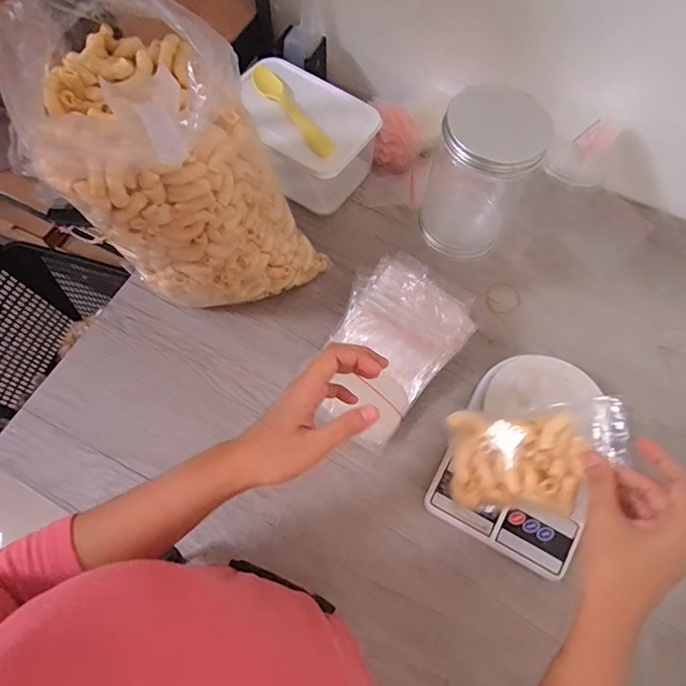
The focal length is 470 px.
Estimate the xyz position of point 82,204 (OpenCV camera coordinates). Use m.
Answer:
(-0.206, -0.110, 0.372)

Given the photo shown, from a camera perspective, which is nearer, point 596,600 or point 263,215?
point 596,600

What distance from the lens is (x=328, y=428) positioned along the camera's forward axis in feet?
1.070

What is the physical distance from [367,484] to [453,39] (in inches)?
26.34

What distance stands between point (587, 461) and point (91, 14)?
0.563m

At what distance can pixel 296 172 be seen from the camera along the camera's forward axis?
2.252ft

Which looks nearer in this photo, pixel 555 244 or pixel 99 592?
pixel 99 592

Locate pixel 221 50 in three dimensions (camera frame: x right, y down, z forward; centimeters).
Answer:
(-9.6, -23.0, 37.0)

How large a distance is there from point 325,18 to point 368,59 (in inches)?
3.29

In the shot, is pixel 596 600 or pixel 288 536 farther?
pixel 288 536

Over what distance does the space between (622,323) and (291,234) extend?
0.437 metres

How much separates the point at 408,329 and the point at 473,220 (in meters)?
0.146

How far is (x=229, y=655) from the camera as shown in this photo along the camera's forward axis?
0.833 ft

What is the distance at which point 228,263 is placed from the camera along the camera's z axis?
0.484 metres

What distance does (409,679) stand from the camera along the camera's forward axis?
1.476 ft

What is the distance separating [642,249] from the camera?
2.138 feet

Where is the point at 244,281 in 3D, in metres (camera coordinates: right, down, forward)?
(-0.112, -0.070, 0.536)

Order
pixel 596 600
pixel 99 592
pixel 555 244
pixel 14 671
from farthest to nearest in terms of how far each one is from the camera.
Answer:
pixel 555 244 → pixel 596 600 → pixel 99 592 → pixel 14 671

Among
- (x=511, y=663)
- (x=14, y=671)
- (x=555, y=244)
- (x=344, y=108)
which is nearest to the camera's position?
(x=14, y=671)

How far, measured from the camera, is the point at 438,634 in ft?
1.520

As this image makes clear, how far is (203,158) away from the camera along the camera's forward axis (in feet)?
1.262

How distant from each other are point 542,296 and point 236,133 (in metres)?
0.439

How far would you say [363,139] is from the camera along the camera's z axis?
0.588 m
